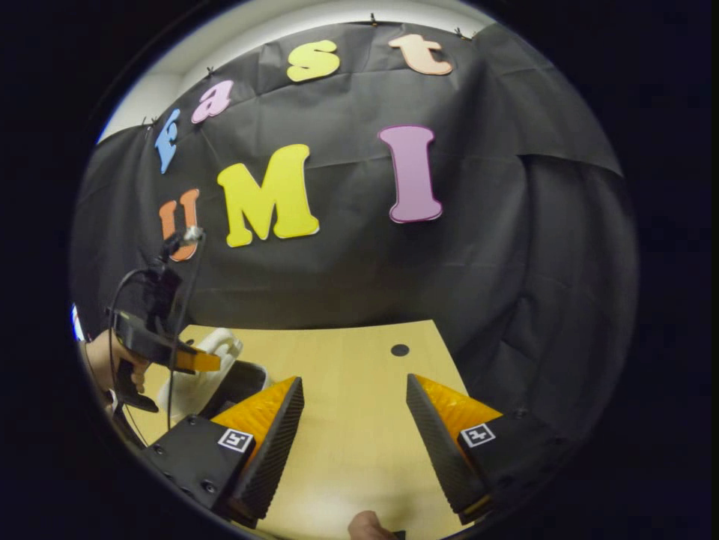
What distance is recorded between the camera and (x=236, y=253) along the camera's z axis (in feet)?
2.553

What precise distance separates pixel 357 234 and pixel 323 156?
0.950 feet

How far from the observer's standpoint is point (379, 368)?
63.4 centimetres

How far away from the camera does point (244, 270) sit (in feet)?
2.605

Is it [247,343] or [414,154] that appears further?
[247,343]

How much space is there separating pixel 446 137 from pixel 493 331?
828 mm

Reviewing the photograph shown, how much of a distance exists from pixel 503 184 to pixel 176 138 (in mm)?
1249

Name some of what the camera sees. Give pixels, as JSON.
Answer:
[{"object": "looping black cable", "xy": [111, 325]}]

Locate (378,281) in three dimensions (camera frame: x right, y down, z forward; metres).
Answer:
(0.062, 0.040, 0.790)

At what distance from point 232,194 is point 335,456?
889mm

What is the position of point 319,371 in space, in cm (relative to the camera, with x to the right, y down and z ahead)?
(-11.2, 32.5, 63.8)

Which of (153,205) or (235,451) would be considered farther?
(153,205)

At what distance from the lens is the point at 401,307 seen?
826 mm

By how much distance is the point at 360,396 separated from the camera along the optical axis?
533 millimetres

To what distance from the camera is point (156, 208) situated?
2.439 ft

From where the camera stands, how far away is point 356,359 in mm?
685

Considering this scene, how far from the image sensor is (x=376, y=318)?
846 mm
